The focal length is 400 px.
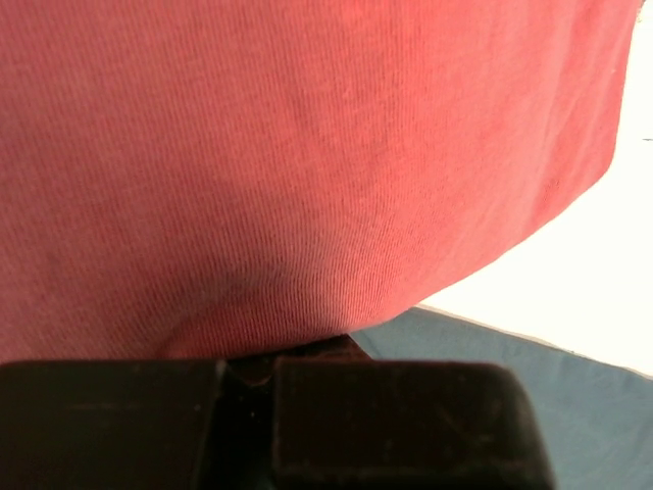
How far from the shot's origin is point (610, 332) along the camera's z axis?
246 mm

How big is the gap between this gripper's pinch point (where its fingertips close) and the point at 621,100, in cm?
14.5

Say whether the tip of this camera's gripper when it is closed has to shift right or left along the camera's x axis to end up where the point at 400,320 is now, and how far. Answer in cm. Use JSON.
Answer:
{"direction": "right", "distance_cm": 4.2}

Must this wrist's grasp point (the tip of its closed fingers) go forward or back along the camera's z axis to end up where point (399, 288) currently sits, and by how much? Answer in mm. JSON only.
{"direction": "back", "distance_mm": 35}

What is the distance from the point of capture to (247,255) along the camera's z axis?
0.093 meters

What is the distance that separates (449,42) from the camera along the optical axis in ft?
0.321

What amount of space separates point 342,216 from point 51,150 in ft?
0.207

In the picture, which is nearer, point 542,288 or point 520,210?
point 520,210

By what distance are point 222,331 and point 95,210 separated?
3.9 cm

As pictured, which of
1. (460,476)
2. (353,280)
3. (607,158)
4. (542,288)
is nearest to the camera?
(460,476)

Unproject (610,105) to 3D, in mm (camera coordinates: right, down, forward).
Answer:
(111, -54, 151)

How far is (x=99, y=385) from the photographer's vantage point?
35mm

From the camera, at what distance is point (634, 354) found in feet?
0.888

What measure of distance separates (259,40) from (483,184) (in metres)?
0.077

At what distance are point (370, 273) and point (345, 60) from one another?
0.052 m

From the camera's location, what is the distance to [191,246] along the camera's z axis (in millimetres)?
90

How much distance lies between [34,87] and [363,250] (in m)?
0.078

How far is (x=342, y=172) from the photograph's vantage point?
0.096 meters

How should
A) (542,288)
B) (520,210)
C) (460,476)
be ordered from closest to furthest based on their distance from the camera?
1. (460,476)
2. (520,210)
3. (542,288)

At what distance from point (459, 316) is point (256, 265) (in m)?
0.128

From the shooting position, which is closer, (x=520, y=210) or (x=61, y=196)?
(x=61, y=196)

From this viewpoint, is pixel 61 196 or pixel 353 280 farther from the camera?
pixel 353 280

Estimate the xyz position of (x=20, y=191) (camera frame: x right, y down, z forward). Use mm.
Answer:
(-60, -12, 80)

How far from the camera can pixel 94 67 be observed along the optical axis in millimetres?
77

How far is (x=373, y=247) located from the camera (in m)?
0.104

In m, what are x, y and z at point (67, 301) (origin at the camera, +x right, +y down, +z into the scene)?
(-0.056, 0.012, 0.088)

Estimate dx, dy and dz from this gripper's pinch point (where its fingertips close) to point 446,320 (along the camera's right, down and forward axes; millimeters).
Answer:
(65, 17, 38)
